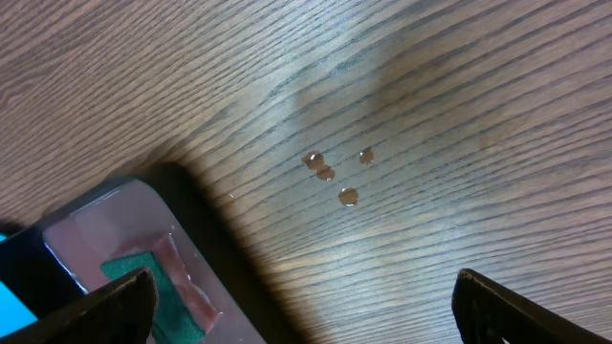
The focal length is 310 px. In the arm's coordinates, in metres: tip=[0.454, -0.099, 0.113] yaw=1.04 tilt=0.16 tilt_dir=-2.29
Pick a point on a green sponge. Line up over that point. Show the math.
Green sponge: at (177, 330)
Where the gripper would land: (333, 155)
Offset right in the image ~ -0.118 m
Offset up in the image ~ -0.148 m
Image right, in the arm's axes = (cos(yaw), sin(yaw)) = (cos(1.04), sin(1.04)) = (0.506, 0.862)
Image up, in the arm's axes = (-sin(yaw), cos(yaw)) = (-0.862, 0.506)
Move = offset right * image right + offset up * image up = -0.118 * (0.506, 0.862) + (-0.148) * (-0.862, 0.506) = (0.068, -0.177) m
Goal = tip + move = (0.454, -0.099) + (0.068, -0.177) = (0.522, -0.276) m
Length of the move = sqrt(0.068**2 + (-0.177)**2) = 0.190 m
Lined up before moving (within 0.02 m)? 0.190 >= 0.02, so no
